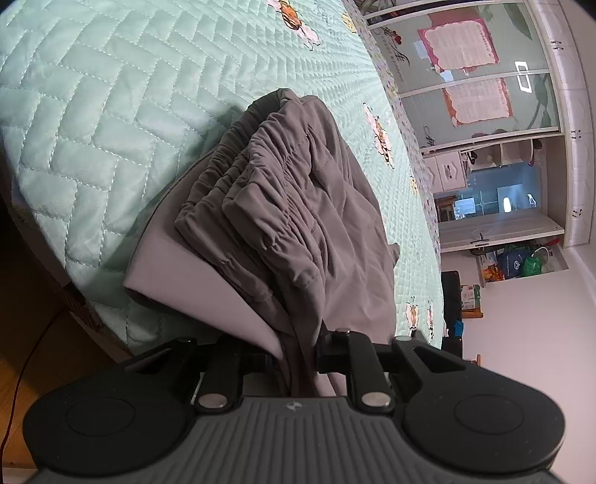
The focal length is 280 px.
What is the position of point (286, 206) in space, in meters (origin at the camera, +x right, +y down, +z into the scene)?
(-0.002, -0.020, 0.116)

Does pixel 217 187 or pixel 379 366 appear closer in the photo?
pixel 379 366

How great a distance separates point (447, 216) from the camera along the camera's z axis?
3558 mm

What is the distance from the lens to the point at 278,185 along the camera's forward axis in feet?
0.370

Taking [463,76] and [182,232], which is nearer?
[182,232]

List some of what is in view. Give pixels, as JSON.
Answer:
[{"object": "grey trousers", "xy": [298, 209]}]

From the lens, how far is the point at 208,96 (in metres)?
0.143

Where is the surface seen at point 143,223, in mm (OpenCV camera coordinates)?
(-64, -13, 109)

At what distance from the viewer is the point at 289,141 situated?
131 mm

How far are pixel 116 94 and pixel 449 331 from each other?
8.209 ft

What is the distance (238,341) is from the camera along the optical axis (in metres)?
0.099

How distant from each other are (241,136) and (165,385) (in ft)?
0.402

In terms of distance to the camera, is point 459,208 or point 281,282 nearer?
point 281,282

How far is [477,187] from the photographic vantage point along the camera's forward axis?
2.930 metres

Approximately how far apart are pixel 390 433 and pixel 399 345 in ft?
0.157

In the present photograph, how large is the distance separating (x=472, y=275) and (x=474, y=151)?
1314mm

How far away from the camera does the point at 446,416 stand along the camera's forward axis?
48 millimetres

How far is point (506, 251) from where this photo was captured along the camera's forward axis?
96.66 inches
